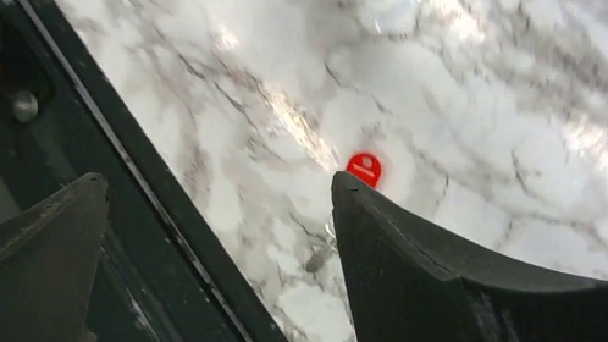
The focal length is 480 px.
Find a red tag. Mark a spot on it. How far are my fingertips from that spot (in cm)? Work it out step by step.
Where the fingertips would meet: at (216, 183), depth ~ 14.9 cm
Red tag: at (364, 166), depth ~ 31.5 cm
Ahead = object depth - fingertip depth = 31.5 - 14.9 = 16.6 cm
Right of the fingertips ~ 9.0 cm
Down from the fingertips ~ 1.1 cm
Distance = sqrt(ahead**2 + right**2 + down**2) = sqrt(16.6**2 + 9.0**2 + 1.1**2) = 18.9 cm
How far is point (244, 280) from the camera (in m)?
0.360
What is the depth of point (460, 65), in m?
0.289
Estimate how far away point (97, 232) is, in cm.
13.9
